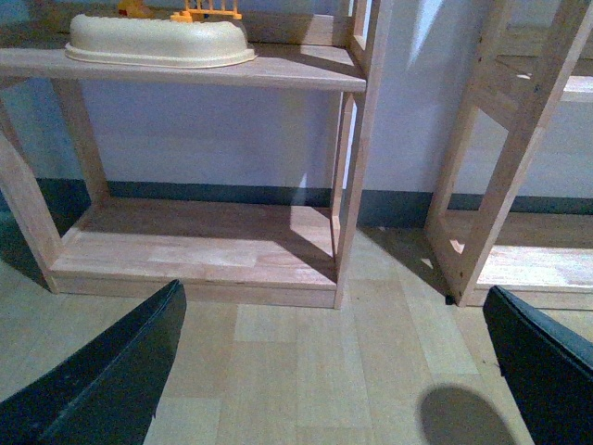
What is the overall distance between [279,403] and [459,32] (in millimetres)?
791

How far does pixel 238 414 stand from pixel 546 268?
0.729 m

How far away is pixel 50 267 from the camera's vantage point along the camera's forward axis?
741 millimetres

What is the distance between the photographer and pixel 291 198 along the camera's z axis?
1.000 metres

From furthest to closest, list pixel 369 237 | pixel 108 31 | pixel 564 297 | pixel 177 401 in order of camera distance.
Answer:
pixel 369 237 > pixel 564 297 > pixel 177 401 > pixel 108 31

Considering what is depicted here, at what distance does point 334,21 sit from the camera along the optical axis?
27.21 inches

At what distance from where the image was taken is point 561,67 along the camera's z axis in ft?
1.702

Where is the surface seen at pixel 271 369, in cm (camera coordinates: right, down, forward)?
(-4.4, 25.8, 67.2)

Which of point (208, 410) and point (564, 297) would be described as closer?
point (208, 410)

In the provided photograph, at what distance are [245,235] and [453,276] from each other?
0.490m

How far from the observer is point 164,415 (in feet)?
1.932

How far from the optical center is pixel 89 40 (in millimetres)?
505

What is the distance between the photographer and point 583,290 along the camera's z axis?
2.585 ft

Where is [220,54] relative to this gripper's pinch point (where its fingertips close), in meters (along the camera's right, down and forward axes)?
(-0.117, -0.266, 0.422)

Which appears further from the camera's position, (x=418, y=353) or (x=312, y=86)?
(x=418, y=353)

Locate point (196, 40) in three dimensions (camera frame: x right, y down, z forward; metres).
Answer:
(-0.135, -0.254, 0.498)

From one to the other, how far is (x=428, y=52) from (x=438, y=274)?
1.661ft

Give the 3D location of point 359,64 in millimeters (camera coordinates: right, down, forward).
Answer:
(101, -258, 581)

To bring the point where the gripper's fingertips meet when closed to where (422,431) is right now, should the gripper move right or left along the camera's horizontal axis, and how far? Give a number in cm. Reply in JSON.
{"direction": "right", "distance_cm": 19.4}

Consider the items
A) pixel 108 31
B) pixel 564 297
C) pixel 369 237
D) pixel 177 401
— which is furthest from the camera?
pixel 369 237

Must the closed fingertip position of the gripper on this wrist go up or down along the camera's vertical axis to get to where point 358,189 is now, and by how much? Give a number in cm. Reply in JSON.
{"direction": "up", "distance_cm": 8.1}

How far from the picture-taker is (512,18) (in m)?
0.722

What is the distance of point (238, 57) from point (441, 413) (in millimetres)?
658

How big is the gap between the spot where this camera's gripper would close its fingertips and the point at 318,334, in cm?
67.1

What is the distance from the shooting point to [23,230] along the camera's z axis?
0.675 metres

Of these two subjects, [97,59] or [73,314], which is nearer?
[97,59]

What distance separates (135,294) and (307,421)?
434 mm
